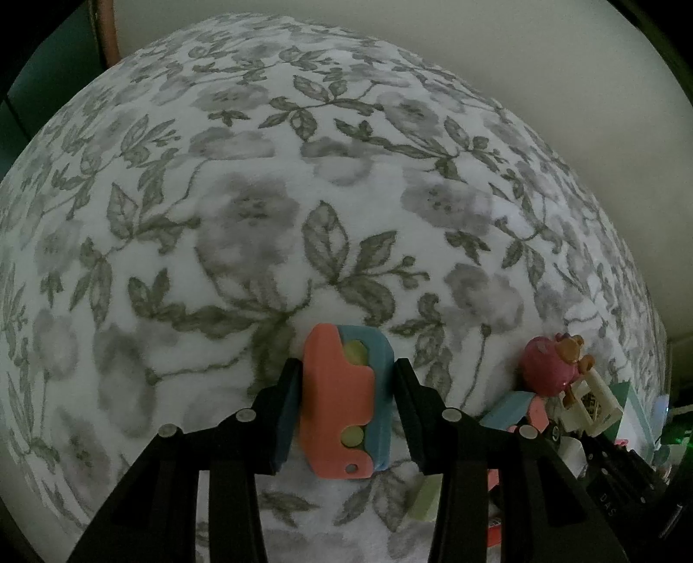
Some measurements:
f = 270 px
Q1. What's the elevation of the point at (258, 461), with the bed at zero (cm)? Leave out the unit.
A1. 5.6

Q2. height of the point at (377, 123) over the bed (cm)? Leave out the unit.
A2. 0.0

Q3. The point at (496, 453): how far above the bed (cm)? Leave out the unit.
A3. 7.1

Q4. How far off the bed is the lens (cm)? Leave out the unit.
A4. 13.2

